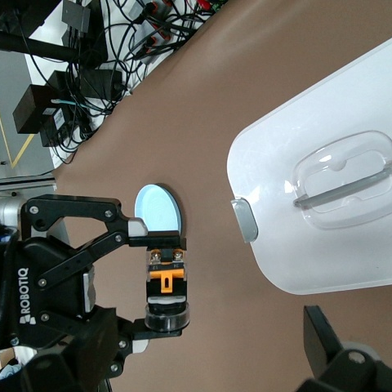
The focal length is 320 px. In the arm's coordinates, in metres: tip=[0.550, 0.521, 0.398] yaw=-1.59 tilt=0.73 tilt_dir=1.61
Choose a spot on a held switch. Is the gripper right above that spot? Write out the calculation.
Held switch: pixel (167, 278)
Going straight down, the gripper lands at: (369, 223)
Gap right in the image ≈ -0.083 m
Gap up in the image ≈ -0.016 m
Image right, in the arm's axes = (cos(yaw), sin(yaw)) = (cos(-1.59), sin(-1.59)) = (-0.019, -1.000)
Image up, in the arm's axes = (-sin(yaw), cos(yaw)) = (1.000, -0.019)
Move = gap right × image right + gap up × image up = -0.083 × (-0.019, -1.000) + (-0.016) × (1.000, -0.019) = (-0.014, 0.083) m
New position = tip + move = (0.550, 0.521) + (-0.014, 0.083) = (0.536, 0.604) m
Distance to move = √((-0.014)² + 0.083²) = 0.084 m
Lined up (within 0.02 m)? 0.084 ≥ 0.02, so no
